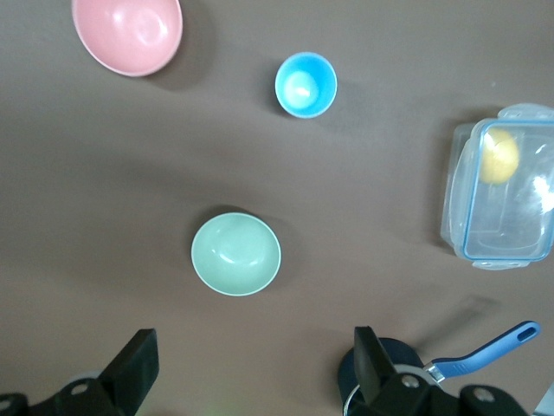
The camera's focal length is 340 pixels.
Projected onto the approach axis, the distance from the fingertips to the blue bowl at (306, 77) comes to 33.7cm.
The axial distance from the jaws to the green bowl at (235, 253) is 38.6cm.
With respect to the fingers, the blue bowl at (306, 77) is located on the right.
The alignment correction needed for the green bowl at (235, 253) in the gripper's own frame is 5.7cm to the left and 5.8cm down.
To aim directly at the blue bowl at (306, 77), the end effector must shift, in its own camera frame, up.
